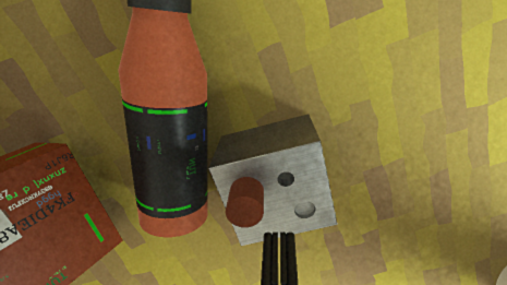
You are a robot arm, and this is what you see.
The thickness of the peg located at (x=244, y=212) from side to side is 20 mm.
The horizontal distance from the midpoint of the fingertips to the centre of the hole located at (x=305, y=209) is 19 mm.
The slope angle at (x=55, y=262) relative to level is 61°.
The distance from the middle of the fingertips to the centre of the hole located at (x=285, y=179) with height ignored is 14 mm.
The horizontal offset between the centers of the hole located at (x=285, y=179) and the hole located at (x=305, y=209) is 25 mm.
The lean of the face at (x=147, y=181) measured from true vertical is 72°.
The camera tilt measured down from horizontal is 67°.
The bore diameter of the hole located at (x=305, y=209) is 13 mm.
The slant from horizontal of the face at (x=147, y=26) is 21°.
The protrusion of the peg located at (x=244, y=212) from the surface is 20 mm.
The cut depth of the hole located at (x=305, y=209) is 3 mm.
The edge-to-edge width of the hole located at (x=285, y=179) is 10 mm.
